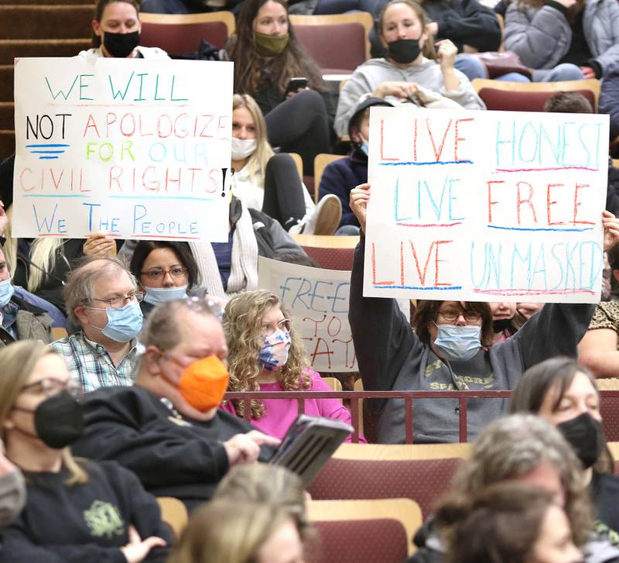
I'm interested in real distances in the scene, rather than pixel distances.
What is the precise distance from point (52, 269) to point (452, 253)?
2.79m

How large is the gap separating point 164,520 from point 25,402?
558mm

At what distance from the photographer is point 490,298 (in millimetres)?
9461

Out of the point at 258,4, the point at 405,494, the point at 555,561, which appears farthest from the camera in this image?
the point at 258,4

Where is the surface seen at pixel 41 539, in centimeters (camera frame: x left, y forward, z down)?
(58, 586, 56)

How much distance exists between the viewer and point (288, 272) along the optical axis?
1084 centimetres

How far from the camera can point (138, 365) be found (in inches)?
292

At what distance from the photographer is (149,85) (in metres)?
10.8

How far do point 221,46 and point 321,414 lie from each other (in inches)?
340

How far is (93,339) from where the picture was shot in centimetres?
948

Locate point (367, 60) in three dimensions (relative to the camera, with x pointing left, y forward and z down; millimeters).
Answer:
(-371, 17437, -1419)

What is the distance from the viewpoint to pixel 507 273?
947cm

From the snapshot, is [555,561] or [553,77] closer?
[555,561]

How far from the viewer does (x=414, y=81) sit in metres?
15.9

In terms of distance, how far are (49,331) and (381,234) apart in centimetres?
156

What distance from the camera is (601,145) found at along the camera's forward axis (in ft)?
31.3

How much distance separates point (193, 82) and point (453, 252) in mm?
1766

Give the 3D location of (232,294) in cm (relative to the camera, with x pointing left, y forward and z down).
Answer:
(33, 1147, 6)

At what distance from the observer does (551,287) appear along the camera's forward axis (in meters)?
9.45

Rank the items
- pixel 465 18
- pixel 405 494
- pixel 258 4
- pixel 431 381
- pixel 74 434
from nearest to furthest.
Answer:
pixel 74 434, pixel 405 494, pixel 431 381, pixel 258 4, pixel 465 18

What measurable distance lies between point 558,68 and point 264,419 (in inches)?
380

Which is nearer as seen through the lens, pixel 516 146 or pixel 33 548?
pixel 33 548

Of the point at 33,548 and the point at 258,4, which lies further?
the point at 258,4
